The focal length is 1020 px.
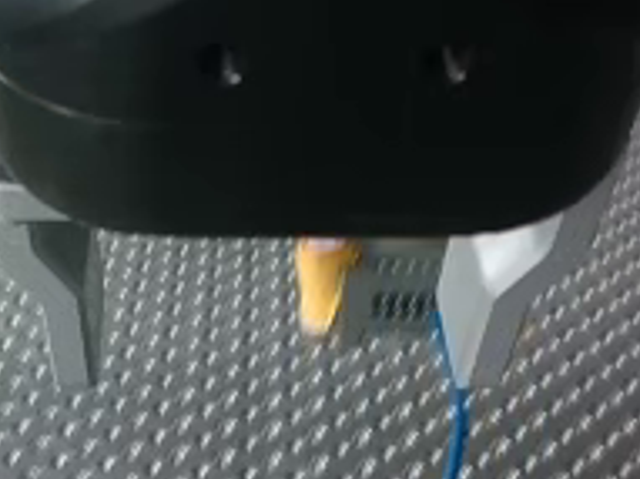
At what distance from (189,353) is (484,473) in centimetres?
14.9

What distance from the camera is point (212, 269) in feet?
1.834

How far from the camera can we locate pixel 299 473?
0.425 m

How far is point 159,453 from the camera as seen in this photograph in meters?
0.425

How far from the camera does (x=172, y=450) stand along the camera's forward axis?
1.405 ft

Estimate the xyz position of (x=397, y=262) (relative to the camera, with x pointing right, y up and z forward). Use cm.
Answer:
(2.0, -0.6, 26.9)

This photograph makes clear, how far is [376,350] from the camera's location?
50.8 cm

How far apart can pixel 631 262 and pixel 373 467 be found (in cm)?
24.6

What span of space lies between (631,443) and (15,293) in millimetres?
307

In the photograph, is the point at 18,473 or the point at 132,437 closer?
the point at 18,473

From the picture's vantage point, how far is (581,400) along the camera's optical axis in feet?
1.613

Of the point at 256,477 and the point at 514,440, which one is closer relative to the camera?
the point at 256,477

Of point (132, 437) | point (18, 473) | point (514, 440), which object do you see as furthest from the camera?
point (514, 440)

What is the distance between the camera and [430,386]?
1.601ft

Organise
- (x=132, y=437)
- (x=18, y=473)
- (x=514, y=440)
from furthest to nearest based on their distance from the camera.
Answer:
(x=514, y=440) → (x=132, y=437) → (x=18, y=473)

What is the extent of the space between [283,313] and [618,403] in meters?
0.166

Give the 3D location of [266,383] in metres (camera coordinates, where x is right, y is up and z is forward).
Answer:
(-0.025, -0.068, 0.476)

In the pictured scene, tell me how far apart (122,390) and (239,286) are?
0.356 ft

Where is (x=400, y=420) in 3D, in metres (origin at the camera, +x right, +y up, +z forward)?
(0.036, -0.082, 0.463)

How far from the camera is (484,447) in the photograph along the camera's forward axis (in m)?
0.454

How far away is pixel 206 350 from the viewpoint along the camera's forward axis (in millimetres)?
492

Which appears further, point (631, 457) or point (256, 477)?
point (631, 457)

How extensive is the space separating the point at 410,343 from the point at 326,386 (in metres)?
0.059
